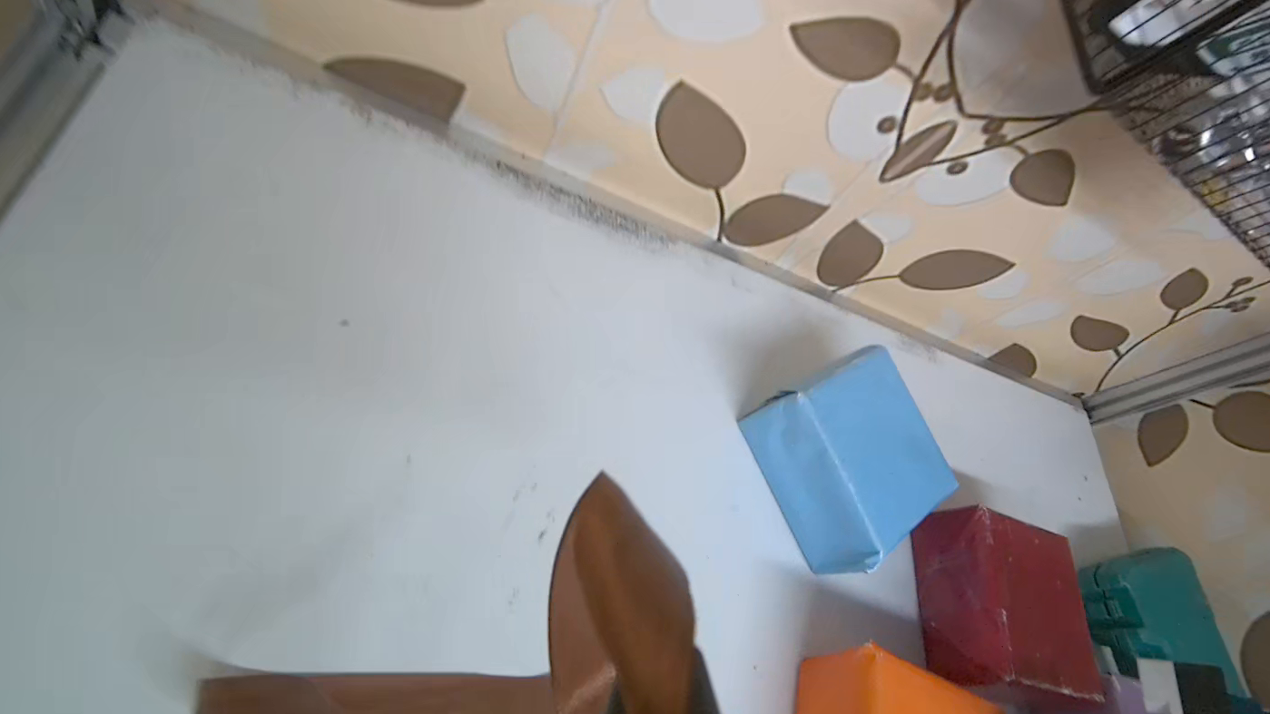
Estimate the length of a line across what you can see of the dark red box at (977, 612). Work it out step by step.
True size ≈ 14.6 cm
Opposite edges: (920, 620), (1080, 599)
Size in pixels = √((1080 - 920)² + (620 - 599)²) = 161 px
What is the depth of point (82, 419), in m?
0.307
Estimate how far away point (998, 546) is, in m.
0.517
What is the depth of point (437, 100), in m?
0.497
